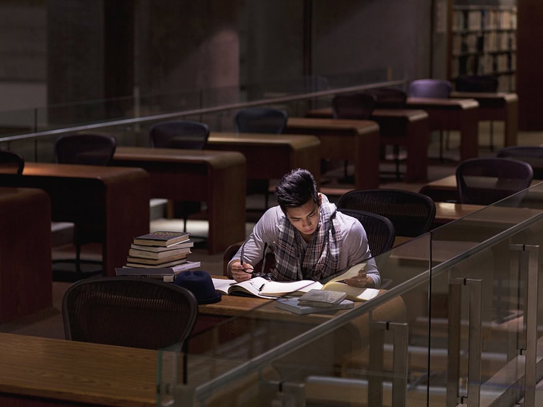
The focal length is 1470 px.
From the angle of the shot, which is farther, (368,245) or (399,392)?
(368,245)

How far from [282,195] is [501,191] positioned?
3.93 metres

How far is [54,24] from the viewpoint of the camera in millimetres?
17413

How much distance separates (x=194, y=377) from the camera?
3.06 metres

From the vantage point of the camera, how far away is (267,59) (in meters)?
23.3

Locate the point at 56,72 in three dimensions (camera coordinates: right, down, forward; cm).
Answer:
(-254, -155, 1747)

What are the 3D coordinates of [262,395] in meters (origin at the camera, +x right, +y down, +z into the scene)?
(-0.02, 0.43, 3.32)

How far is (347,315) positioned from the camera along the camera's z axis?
3.84m

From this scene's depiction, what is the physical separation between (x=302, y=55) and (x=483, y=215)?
18.1 meters

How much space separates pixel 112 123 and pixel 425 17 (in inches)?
441

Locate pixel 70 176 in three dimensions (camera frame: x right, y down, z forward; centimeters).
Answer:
(-137, -19, 1007)

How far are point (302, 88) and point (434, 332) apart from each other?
1383 centimetres

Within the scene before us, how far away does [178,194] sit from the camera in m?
11.9

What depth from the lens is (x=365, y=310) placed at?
13.0ft

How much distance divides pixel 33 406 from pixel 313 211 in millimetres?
2186

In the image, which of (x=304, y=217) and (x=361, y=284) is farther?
(x=304, y=217)

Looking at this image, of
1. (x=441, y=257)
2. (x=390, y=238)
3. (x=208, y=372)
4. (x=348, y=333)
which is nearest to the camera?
(x=208, y=372)

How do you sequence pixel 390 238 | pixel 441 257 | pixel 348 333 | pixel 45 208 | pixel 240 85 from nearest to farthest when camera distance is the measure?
pixel 348 333, pixel 441 257, pixel 390 238, pixel 45 208, pixel 240 85

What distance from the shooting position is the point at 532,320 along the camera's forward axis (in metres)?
6.55

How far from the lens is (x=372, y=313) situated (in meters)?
4.02

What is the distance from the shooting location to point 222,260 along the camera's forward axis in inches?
445

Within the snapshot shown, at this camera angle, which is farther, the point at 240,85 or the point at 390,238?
the point at 240,85

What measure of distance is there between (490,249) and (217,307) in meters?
1.04
